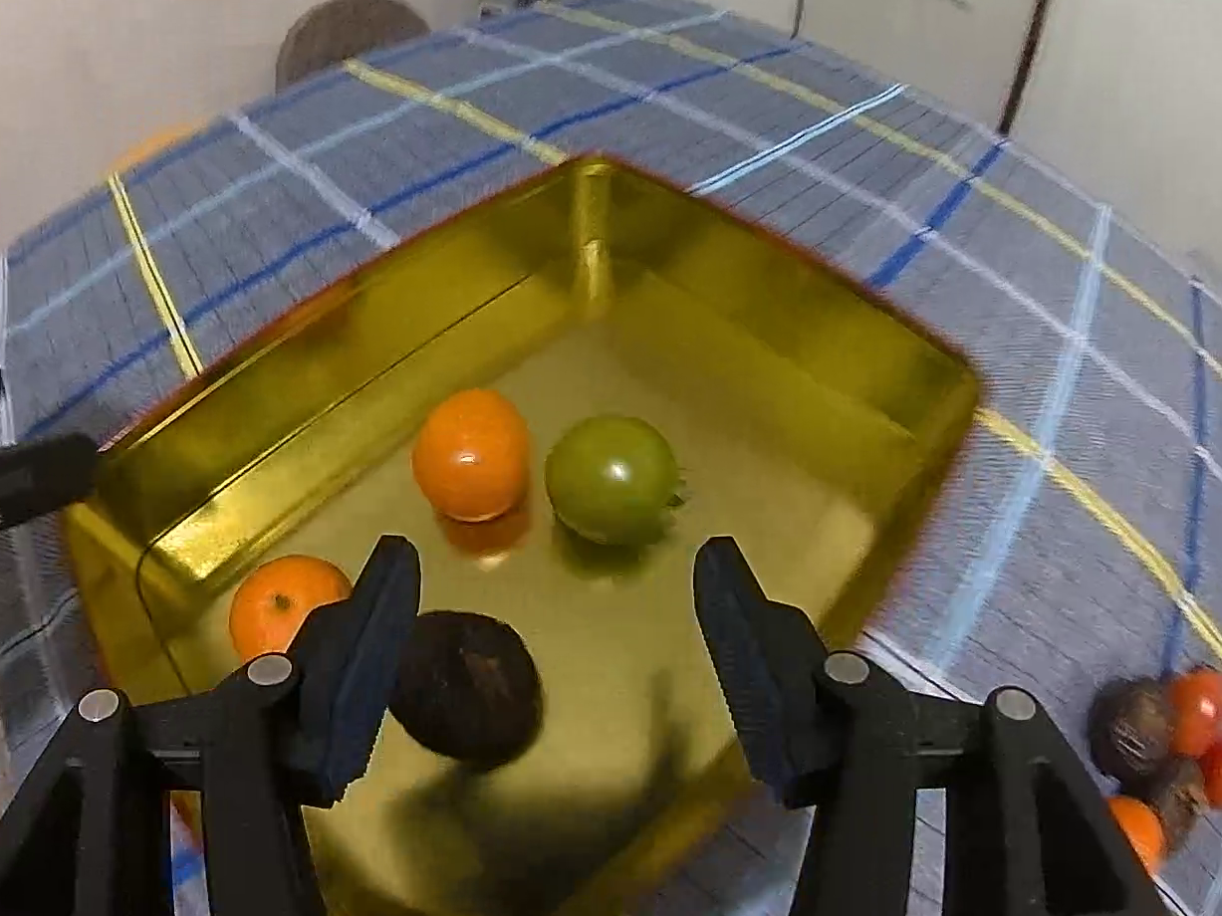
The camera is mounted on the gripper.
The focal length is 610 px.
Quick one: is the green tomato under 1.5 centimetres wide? no
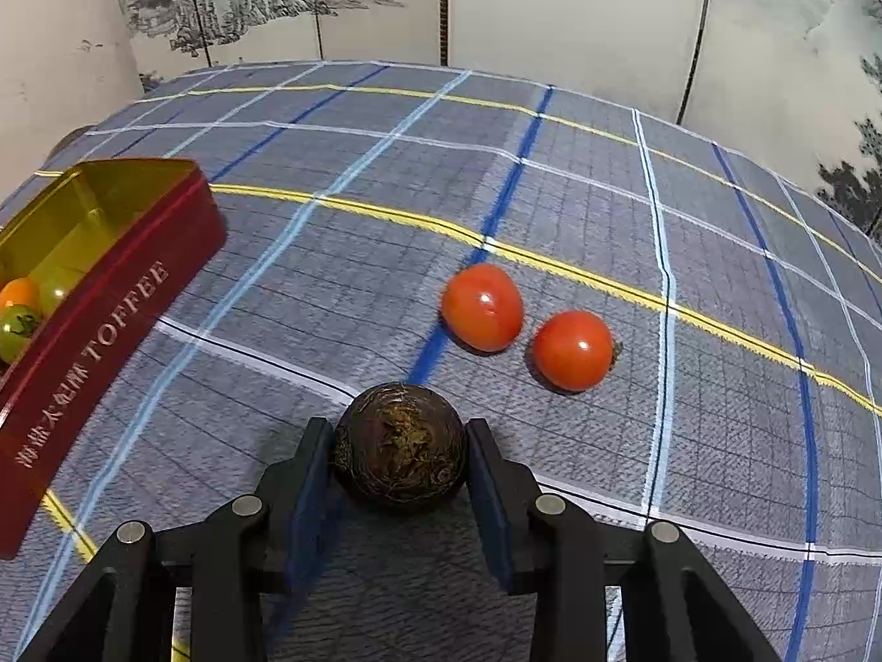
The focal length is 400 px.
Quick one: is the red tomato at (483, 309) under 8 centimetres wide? yes
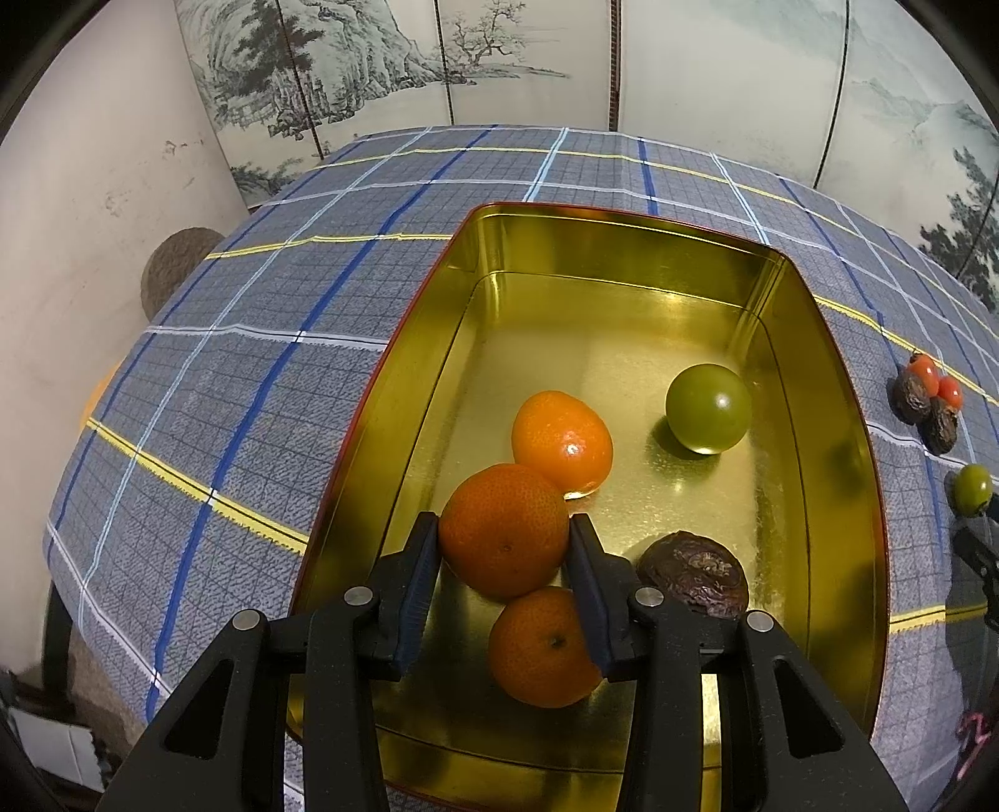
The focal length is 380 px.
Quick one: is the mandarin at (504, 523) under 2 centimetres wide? no
